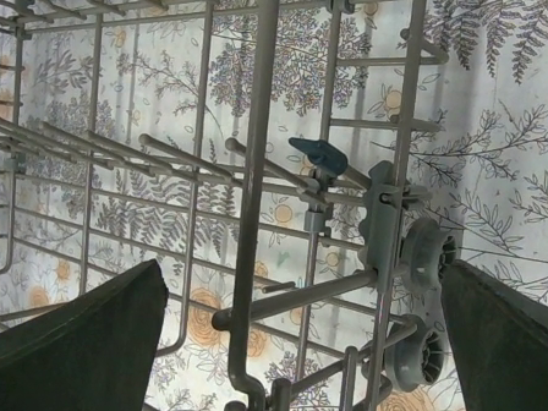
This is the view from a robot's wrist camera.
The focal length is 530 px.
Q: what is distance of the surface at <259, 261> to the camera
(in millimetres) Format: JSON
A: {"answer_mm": 332}
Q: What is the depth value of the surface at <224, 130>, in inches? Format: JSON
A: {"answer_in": 13.8}
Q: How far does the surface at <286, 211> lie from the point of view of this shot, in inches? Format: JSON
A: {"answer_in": 12.5}
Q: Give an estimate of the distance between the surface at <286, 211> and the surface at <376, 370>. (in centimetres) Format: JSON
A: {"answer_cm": 13.9}
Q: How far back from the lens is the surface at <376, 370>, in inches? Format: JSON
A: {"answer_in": 7.7}
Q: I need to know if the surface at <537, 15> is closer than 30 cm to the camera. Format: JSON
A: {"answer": true}
